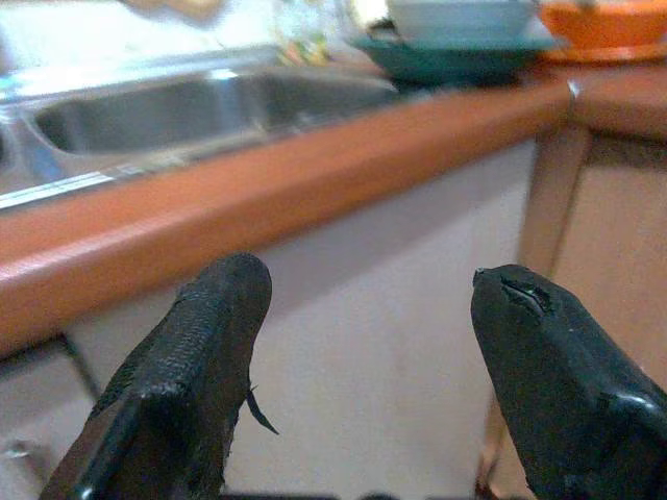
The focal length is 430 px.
point x=44, y=311 minus point x=597, y=396 depth - 4.6 inches
real distance point x=312, y=400 to point x=44, y=311 - 9.3 inches
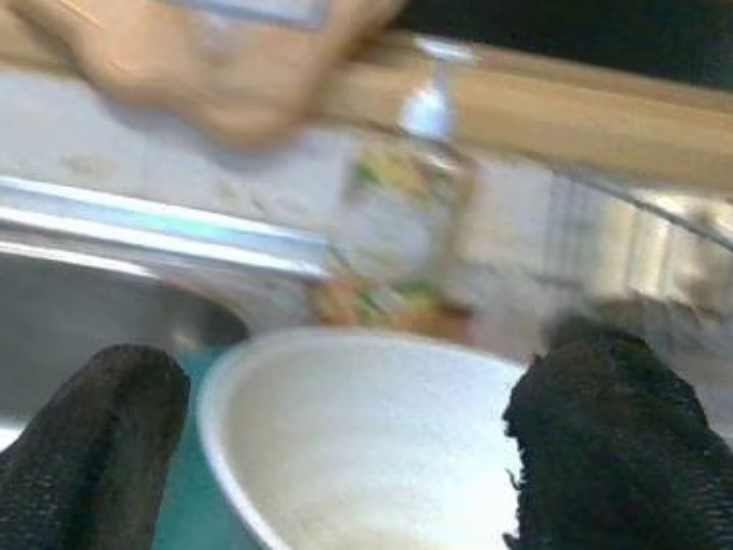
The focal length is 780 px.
point x=664, y=306 minus point x=68, y=433 depth - 16.8 inches
real distance point x=68, y=433 to point x=664, y=306 - 18.8 inches
